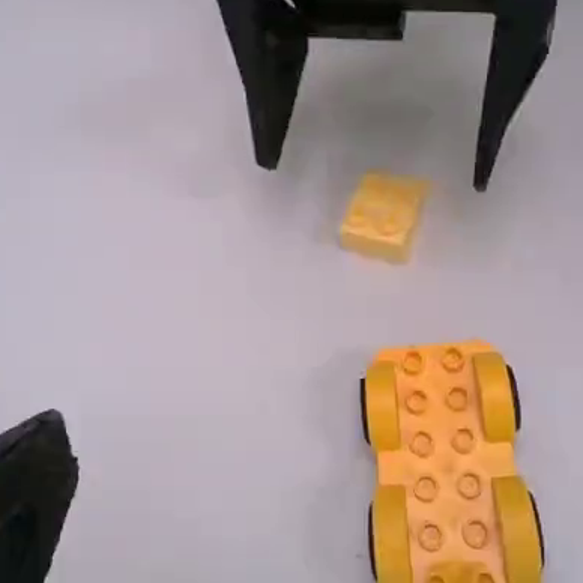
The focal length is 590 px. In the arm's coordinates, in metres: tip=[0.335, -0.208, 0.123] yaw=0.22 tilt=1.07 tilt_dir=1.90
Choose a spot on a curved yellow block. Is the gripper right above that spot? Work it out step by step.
Curved yellow block: at (498, 406)
Where the gripper would land: (429, 539)
Error right in the picture ≈ 0.029 m
Error up in the picture ≈ 0.044 m
Picture right, in the arm's axes = (cos(yaw), sin(yaw)) = (cos(0.22), sin(0.22)) = (0.976, 0.218)
Picture up, in the arm's axes = (-sin(yaw), cos(yaw)) = (-0.218, 0.976)
Move = error right × picture right + error up × picture up = 0.029 × (0.976, 0.218) + 0.044 × (-0.218, 0.976) = (0.019, 0.049) m
Goal = tip + move = (0.335, -0.208) + (0.019, 0.049) = (0.354, -0.159) m
Distance to move = √(0.019² + 0.049²) = 0.053 m
Lined up (within 0.02 m)? 0.053 ≥ 0.02, so no
